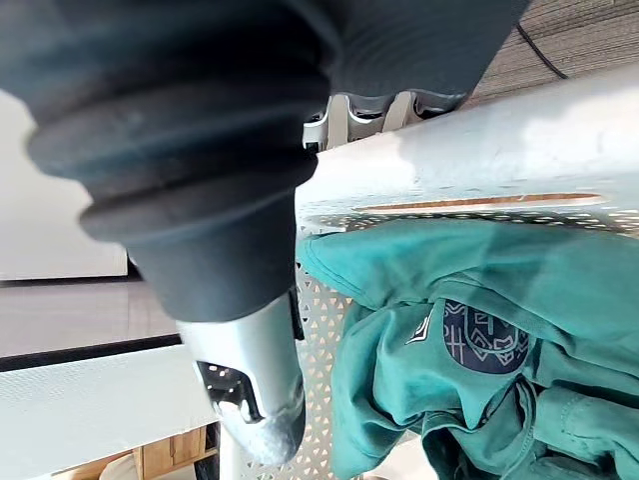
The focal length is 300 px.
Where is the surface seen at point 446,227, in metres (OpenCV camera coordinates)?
(0.061, -0.011, 0.138)

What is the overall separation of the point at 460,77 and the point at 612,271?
11.6 cm

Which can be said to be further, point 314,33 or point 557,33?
point 557,33

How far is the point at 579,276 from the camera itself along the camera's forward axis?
13.4 centimetres

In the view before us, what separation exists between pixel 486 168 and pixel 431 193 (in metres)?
0.02

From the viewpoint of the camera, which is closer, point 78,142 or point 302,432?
point 78,142

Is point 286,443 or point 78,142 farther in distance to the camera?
point 286,443

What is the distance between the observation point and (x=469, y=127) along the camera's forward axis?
0.226 ft

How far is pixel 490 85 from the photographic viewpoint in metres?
0.65

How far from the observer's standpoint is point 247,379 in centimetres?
6.9

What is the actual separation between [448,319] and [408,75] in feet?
0.43

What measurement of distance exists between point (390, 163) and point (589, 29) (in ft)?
2.34

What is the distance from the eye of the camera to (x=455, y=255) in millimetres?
151

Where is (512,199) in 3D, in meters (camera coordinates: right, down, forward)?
(0.057, -0.015, 0.087)

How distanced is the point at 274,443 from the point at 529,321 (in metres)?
0.14

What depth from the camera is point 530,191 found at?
76mm

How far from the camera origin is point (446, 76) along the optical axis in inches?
2.61

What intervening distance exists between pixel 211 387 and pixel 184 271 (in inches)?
1.30

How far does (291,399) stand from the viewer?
0.08m

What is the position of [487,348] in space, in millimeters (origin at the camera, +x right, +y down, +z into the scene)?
(90, 50, 156)

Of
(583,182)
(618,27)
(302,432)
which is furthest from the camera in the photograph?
(618,27)

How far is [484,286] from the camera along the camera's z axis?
15.6 cm

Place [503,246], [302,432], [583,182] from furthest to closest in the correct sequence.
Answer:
[503,246]
[302,432]
[583,182]
